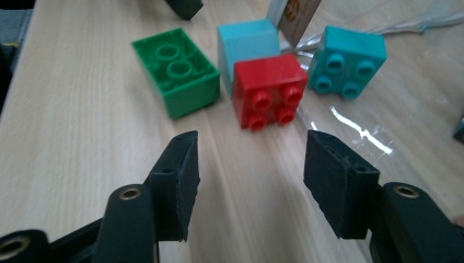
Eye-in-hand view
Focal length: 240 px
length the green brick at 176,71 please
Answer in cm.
4.9 centimeters
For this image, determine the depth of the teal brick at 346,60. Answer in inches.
4.9 inches
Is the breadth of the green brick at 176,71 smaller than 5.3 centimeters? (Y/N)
Y
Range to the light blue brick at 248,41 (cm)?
12.6 centimeters
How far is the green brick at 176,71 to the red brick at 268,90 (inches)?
2.0 inches
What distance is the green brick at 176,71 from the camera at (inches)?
5.0 inches
